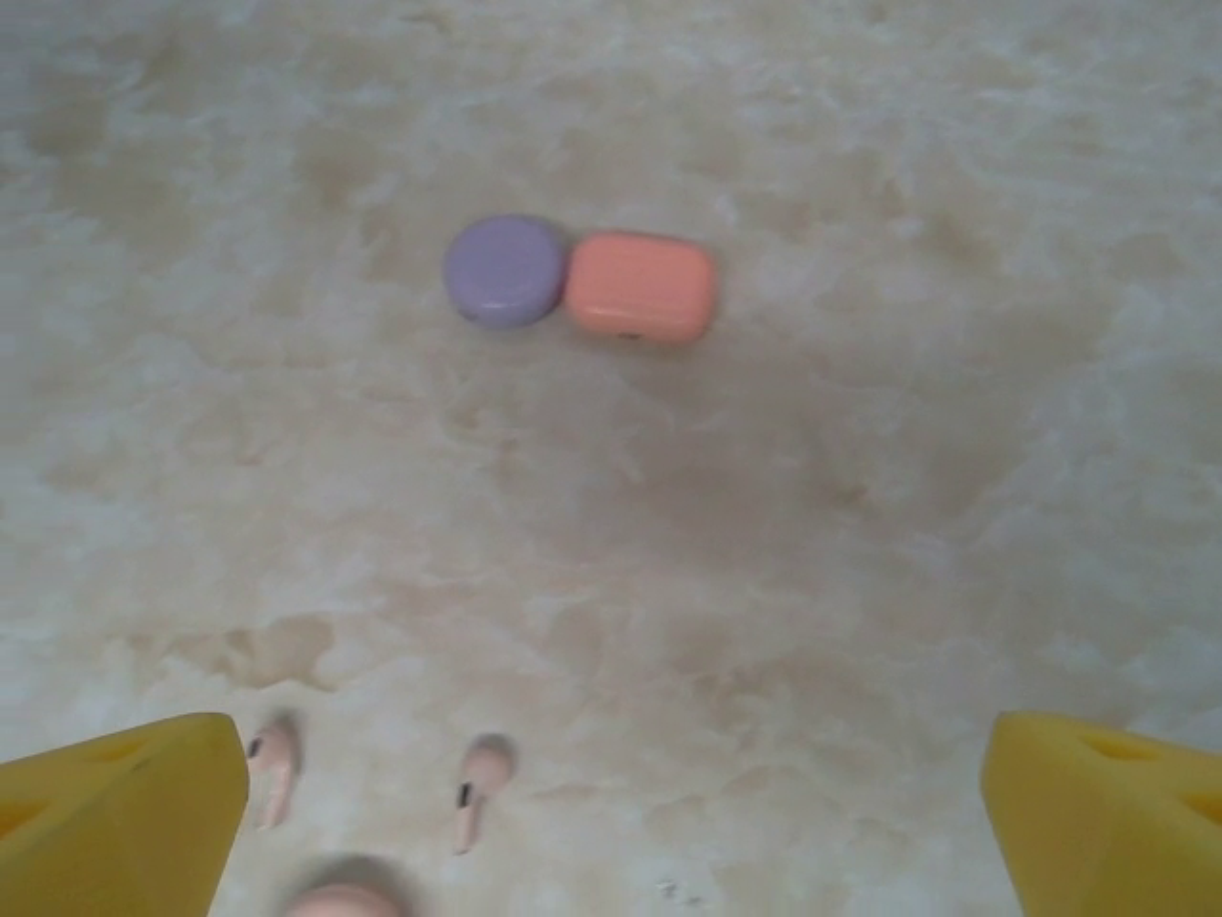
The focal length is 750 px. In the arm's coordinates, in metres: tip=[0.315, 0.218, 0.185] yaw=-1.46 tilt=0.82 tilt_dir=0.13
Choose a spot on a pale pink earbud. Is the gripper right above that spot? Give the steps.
Pale pink earbud: pixel (273, 759)
Where the gripper would land: (623, 754)
Gap right in the image ≈ -0.117 m
Gap up in the image ≈ -0.002 m
Image right, in the arm's axes = (cos(yaw), sin(yaw)) = (cos(-1.46), sin(-1.46)) = (0.111, -0.994)
Image up, in the arm's axes = (-sin(yaw), cos(yaw)) = (0.994, 0.111)
Move = gap right · image right + gap up · image up = -0.117 · (0.111, -0.994) + (-0.002) · (0.994, 0.111) = (-0.015, 0.116) m
New position = tip + move = (0.315, 0.218) + (-0.015, 0.116) = (0.300, 0.334) m
Distance to move = √((-0.015)² + 0.116²) = 0.117 m
Lined up (within 0.02 m)? 0.117 ≥ 0.02, so no
